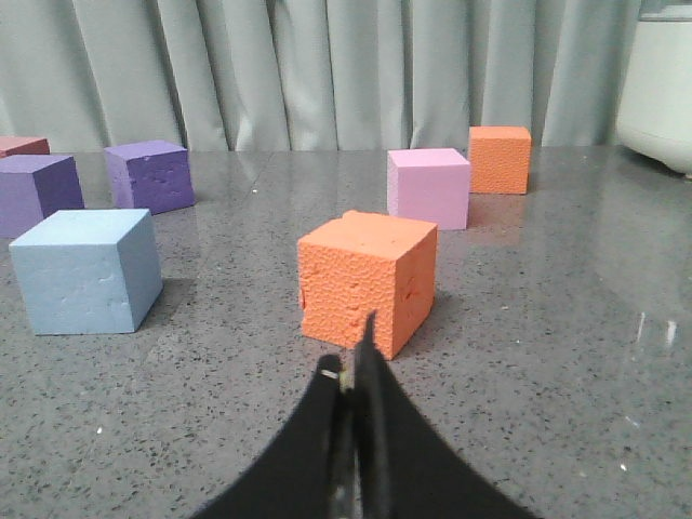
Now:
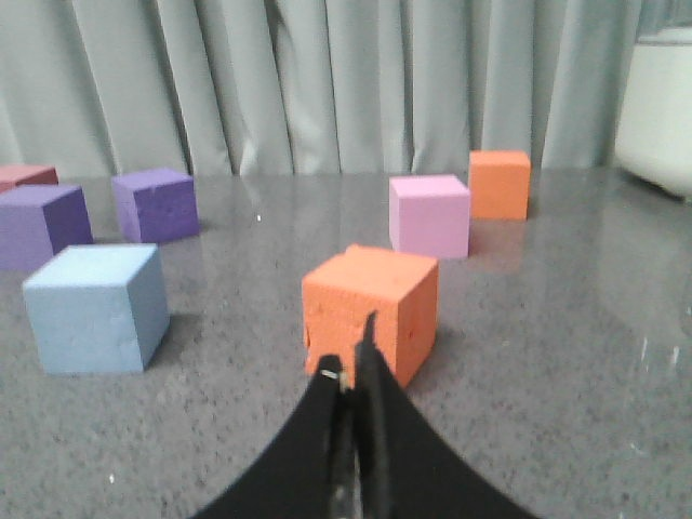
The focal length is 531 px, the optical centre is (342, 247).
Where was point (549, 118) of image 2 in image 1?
[550, 97]
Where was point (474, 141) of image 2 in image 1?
[473, 119]
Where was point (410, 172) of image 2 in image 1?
[409, 147]
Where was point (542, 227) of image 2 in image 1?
[541, 201]
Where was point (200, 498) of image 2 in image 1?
[191, 450]
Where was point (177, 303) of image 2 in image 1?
[170, 268]
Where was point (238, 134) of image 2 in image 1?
[234, 113]
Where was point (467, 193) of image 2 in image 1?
[467, 164]
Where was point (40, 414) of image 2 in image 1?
[28, 371]
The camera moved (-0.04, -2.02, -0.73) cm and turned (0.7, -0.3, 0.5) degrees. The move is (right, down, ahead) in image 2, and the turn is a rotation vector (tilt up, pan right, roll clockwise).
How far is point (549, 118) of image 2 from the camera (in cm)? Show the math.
Same point in image 1: (550, 97)
Lens distortion: small
Without the rotation = (550, 97) rotated by (-0.7, 0.3, -0.5) degrees = (551, 102)
Shift in y = 102 - 118 = -16 px
Pixels from centre = 102 - 247 = -145 px
Depth = (focal length * move down - pixels from centre * move ahead) / shift = (531 * (-2.02) - (-145) * (-0.73)) / (-16) = (-1072.62 - 105.85) / (-16) = -1178.47 / (-16) = 73.7 cm
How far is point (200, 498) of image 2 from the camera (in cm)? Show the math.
Same point in image 1: (191, 450)
Lens distortion: small
Without the rotation = (191, 450) rotated by (-0.7, 0.3, -0.5) degrees = (195, 458)
Shift in y = 458 - 498 = -40 px
Pixels from centre = 458 - 247 = 211 px
Depth = (focal length * move down - pixels from centre * move ahead) / shift = (531 * (-2.02) - 211 * (-0.73)) / (-40) = (-1072.62 - (-154.03)) / (-40) = -918.59 / (-40) = 23.0 cm
